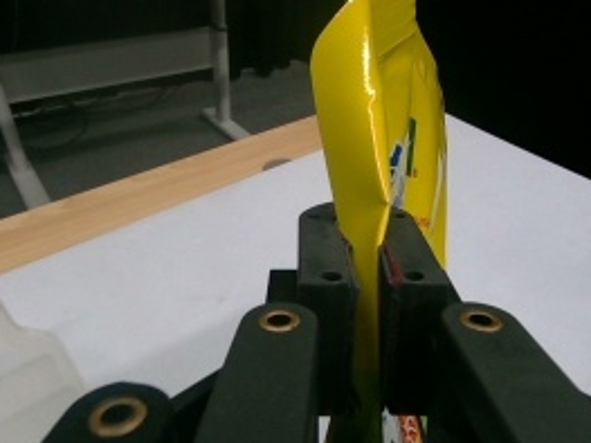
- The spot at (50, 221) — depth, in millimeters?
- 454 millimeters or so.
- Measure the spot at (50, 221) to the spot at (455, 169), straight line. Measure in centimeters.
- Estimated: 41.3 centimeters.
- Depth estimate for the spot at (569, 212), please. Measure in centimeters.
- That's 48.1 centimeters.
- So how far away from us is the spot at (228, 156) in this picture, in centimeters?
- It's 56.1 centimeters away.
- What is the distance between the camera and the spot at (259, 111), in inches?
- The spot at (259, 111) sits about 79.9 inches away.
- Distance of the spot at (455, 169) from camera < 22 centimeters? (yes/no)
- No.
